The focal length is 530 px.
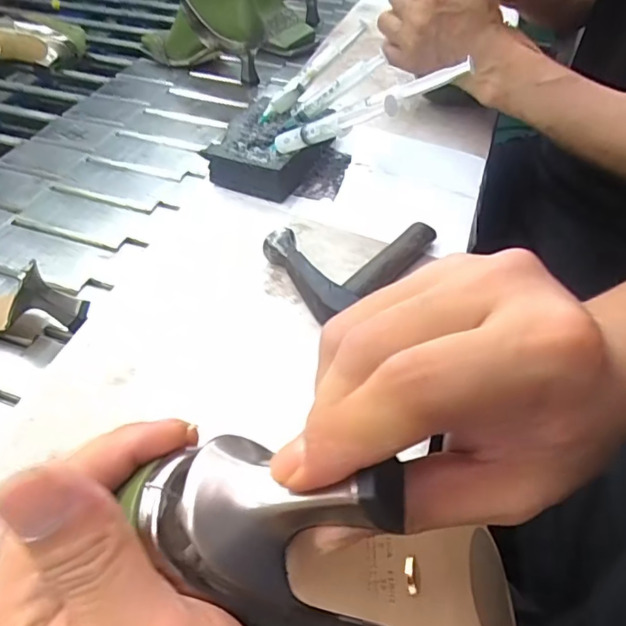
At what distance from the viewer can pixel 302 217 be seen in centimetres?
46.5

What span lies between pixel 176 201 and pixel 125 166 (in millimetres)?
98

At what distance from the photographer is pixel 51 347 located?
17.15 inches

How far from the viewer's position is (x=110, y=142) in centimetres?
65.7

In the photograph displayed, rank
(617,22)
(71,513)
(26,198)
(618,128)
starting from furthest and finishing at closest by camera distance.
(617,22)
(26,198)
(618,128)
(71,513)

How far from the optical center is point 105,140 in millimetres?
663

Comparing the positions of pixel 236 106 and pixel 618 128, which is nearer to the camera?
pixel 618 128

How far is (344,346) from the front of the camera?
0.516 feet

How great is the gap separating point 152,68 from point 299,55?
228mm

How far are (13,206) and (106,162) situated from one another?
0.12 m

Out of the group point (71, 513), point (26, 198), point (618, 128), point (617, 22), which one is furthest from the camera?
point (617, 22)

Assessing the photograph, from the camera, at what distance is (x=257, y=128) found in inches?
20.07

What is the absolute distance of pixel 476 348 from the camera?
5.37 inches

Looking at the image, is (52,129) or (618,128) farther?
(52,129)

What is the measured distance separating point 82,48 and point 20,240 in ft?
1.54

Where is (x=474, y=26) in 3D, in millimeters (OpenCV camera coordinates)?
(154, -273, 502)

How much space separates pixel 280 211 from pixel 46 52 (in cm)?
57.0

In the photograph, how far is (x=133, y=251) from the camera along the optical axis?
1.705ft

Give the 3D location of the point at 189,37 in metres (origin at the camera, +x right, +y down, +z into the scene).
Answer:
(-0.177, -0.396, 0.756)

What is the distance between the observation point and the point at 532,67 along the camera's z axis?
0.50 meters

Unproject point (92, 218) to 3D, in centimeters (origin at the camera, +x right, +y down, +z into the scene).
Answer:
(-22.9, -9.8, 54.7)

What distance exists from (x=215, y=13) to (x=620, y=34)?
52.7 centimetres
